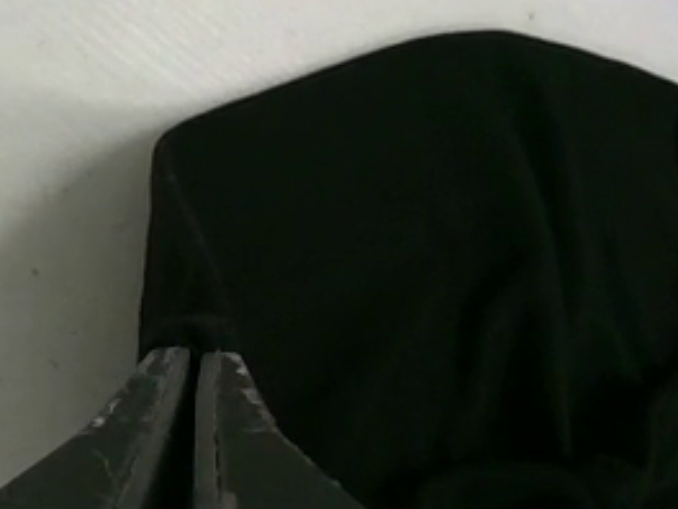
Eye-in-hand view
closer one (point (455,492), point (181,263)):
point (181,263)
point (242,410) range from camera:
113mm
point (160,299) depth:
271mm
measured depth of point (468,214):
356mm
